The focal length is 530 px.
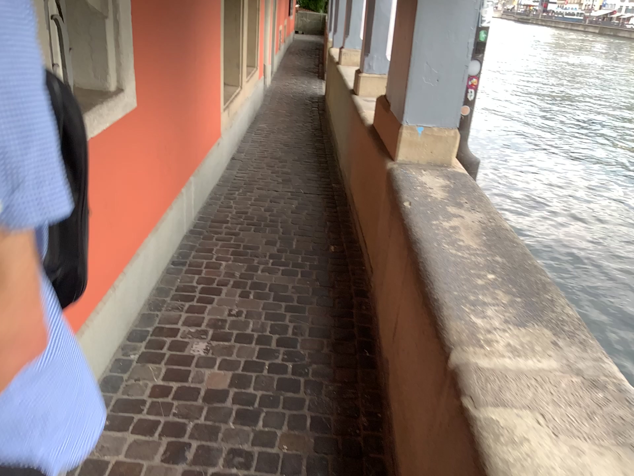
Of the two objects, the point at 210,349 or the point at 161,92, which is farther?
the point at 161,92

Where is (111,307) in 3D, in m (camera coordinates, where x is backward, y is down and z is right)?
(-2.11, 0.28, -0.80)

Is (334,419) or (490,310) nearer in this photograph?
(490,310)

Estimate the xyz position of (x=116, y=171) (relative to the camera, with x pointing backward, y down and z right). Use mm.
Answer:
(-2062, -263, -764)

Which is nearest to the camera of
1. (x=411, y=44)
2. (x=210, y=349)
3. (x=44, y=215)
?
(x=44, y=215)

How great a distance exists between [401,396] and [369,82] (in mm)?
3199

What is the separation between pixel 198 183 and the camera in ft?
11.9

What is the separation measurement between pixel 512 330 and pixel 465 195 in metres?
1.02

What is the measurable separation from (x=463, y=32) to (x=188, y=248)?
1.88 metres

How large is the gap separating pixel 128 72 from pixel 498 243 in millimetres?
1588

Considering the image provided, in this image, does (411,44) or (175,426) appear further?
(411,44)

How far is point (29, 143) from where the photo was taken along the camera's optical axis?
0.42 m

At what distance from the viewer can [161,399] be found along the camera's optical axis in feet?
6.36

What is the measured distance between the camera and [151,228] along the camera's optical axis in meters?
2.61

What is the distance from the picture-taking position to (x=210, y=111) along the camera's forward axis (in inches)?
154

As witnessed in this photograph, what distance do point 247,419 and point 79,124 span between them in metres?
1.47

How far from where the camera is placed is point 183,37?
2.94 m

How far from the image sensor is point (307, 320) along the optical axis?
8.27ft

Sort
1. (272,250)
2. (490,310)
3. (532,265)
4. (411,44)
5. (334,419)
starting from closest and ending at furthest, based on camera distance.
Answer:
(490,310) < (532,265) < (334,419) < (411,44) < (272,250)

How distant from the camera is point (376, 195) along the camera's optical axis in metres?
2.66

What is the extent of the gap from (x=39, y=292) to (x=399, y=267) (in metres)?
1.68

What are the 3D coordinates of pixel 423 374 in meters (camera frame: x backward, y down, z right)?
(-1.41, 0.36, 0.30)

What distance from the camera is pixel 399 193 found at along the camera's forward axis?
2.30 metres
